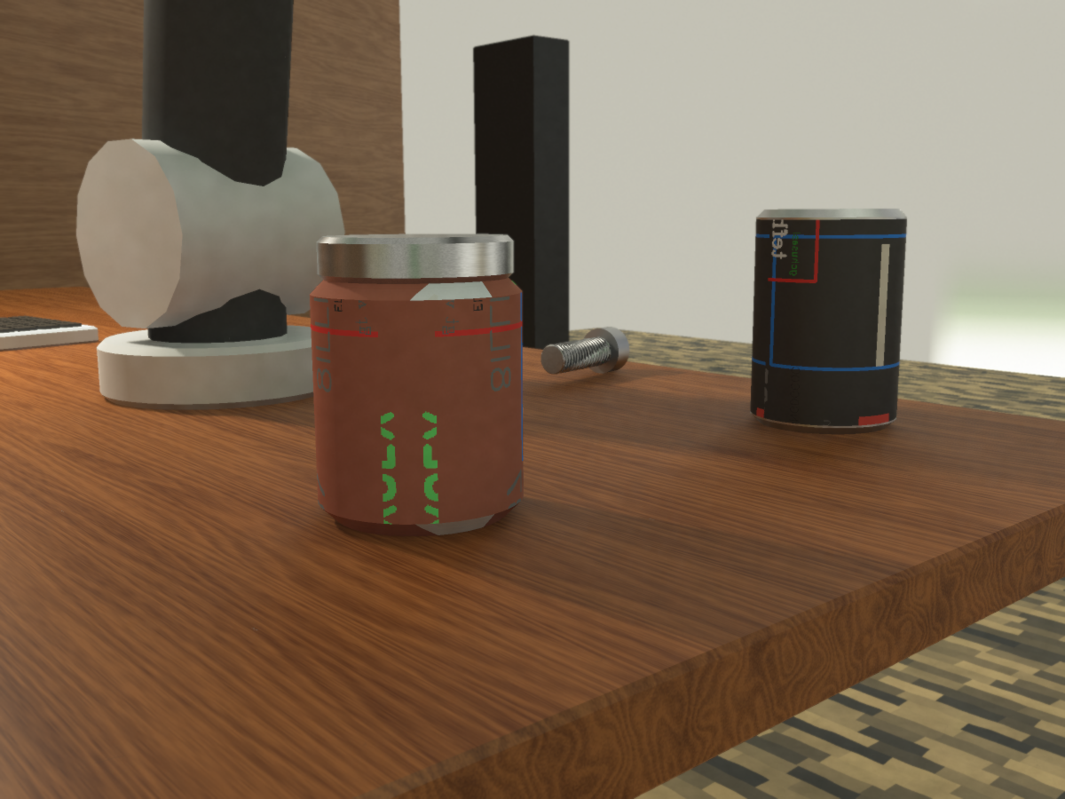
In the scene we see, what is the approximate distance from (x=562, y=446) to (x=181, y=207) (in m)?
0.251

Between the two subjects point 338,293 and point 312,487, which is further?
point 312,487

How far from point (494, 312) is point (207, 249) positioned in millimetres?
292

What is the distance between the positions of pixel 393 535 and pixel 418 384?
5.5 centimetres

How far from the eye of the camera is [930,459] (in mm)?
477

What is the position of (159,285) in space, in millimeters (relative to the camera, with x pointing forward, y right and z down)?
(599, -208, -64)

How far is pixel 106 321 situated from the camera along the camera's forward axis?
1117 millimetres

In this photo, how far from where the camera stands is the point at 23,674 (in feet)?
0.848

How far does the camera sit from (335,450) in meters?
0.367

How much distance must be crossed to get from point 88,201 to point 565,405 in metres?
0.306

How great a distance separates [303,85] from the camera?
464.7 cm

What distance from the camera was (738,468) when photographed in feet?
1.517

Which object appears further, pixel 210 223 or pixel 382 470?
pixel 210 223

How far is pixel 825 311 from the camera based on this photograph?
51.8cm

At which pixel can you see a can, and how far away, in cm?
[827,319], 51.9 cm

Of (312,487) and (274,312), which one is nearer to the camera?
(312,487)

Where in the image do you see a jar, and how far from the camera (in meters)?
(417,382), 0.352 meters

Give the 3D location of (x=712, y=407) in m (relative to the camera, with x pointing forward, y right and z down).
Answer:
(0.608, 0.102, 0.004)

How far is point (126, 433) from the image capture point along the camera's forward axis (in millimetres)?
543
